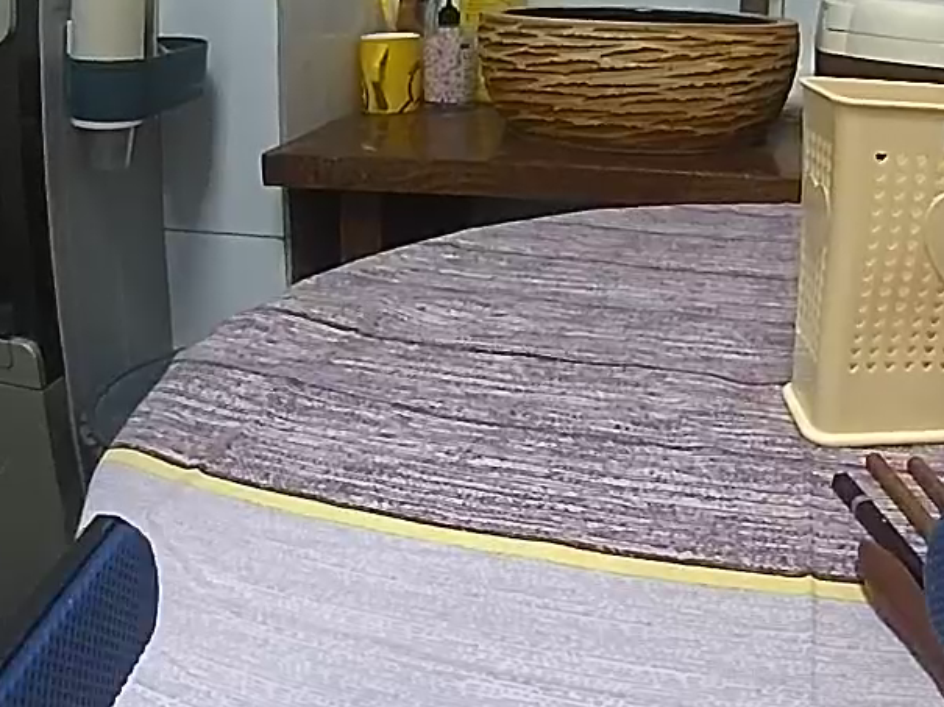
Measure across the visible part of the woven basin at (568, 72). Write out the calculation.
True span ≈ 14.9 cm
Opposite edges: (638, 8), (638, 147)
Span in pixels = 147 - 8 = 139 px
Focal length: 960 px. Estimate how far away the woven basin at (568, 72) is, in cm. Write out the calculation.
Distance from the camera = focal length * true span / span in pixels = 960 * 14.9 / 139 = 102.9 cm
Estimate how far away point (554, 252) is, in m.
0.673
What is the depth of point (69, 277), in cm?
93.1
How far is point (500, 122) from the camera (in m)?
1.184
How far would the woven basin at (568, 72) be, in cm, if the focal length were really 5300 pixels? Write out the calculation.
Distance from the camera = focal length * true span / span in pixels = 5300 * 14.9 / 139 = 568.1 cm
